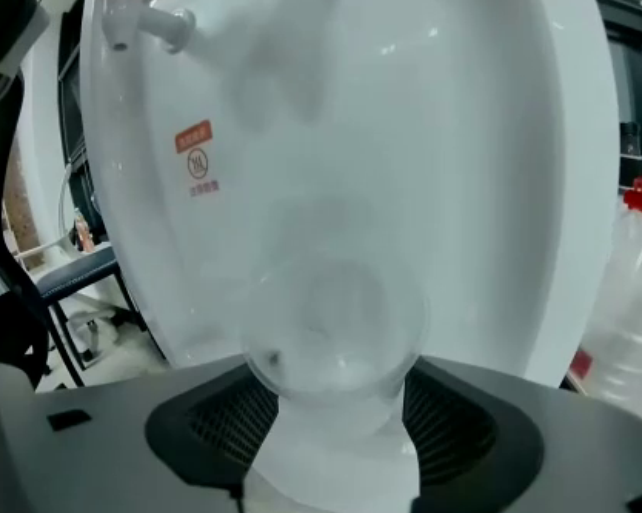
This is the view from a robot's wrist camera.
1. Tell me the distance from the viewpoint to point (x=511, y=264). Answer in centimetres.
Approximately 12.1 cm.
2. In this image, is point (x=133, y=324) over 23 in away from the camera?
Yes
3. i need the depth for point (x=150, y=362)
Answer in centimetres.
It's 78.5 cm away.
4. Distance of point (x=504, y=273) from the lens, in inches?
Its depth is about 4.8 in.
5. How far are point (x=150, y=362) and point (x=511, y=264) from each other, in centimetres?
roughly 112.4 cm
